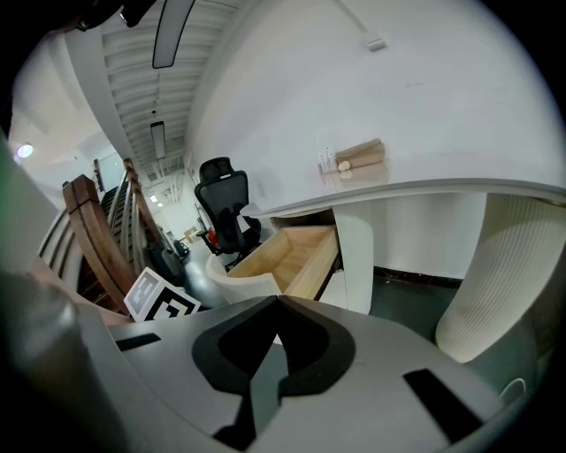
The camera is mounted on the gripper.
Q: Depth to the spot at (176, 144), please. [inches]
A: 86.7 inches
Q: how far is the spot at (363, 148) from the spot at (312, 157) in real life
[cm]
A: 34.1 centimeters
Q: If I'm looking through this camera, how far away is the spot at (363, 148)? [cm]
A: 45.1 centimeters
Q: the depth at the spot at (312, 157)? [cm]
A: 74.2 centimeters
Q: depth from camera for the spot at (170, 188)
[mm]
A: 3856 millimeters
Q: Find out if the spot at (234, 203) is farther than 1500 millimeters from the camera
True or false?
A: false
